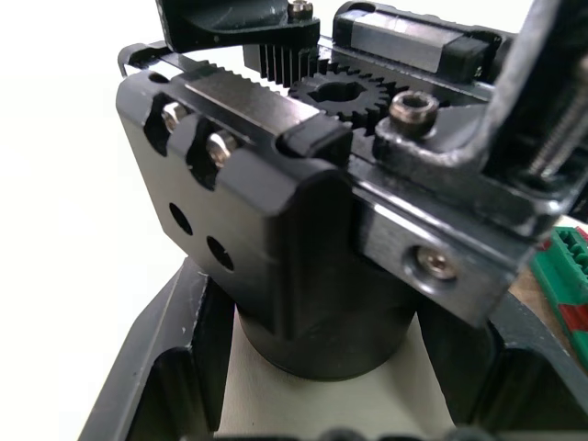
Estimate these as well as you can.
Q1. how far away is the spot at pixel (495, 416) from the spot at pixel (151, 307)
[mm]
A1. About 63 millimetres, straight-line.

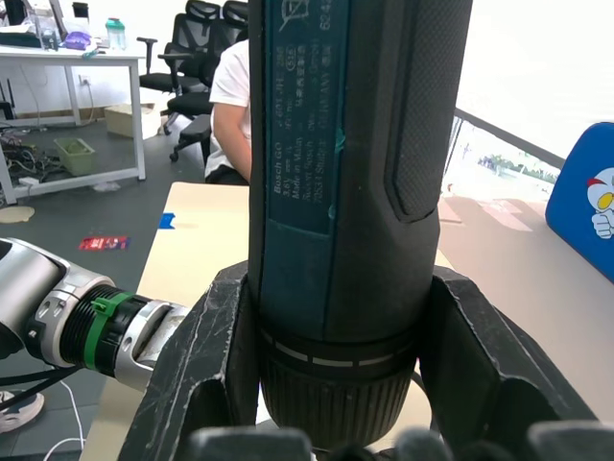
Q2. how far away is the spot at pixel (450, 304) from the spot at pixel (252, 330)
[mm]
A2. About 39 millimetres, straight-line.

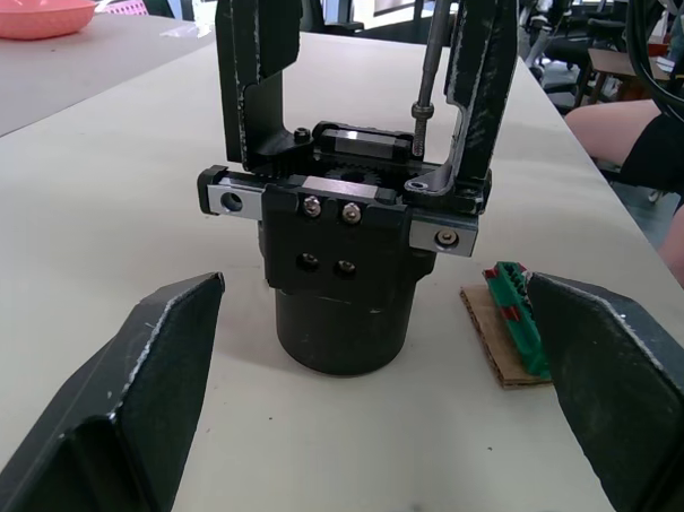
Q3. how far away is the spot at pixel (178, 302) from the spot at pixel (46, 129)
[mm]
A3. About 300 millimetres, straight-line.

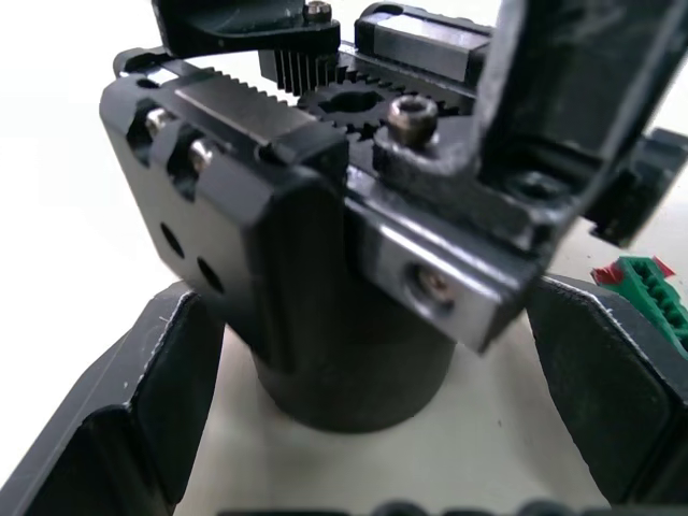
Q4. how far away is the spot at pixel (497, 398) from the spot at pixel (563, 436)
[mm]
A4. About 15 millimetres, straight-line.

